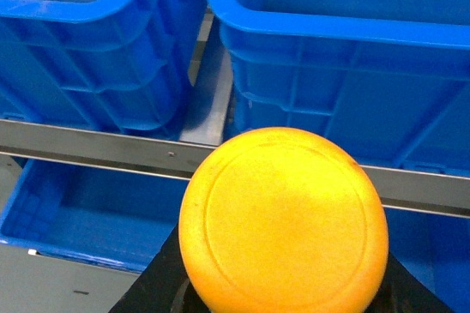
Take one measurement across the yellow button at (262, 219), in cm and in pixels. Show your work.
Physical size ≈ 4.0 cm
Edge pixels: (179, 219), (386, 219)
Size in pixels = 386 − 179 = 207 px
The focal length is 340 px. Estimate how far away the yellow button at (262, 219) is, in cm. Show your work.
Depth = focal length × physical size / size in pixels = 340 × 4.0 / 207 = 6.6 cm
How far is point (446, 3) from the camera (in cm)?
39.7
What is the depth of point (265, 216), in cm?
6.5
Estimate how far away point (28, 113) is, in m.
0.299
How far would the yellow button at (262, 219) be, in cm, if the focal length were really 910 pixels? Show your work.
Depth = focal length × physical size / size in pixels = 910 × 4.0 / 207 = 17.6 cm
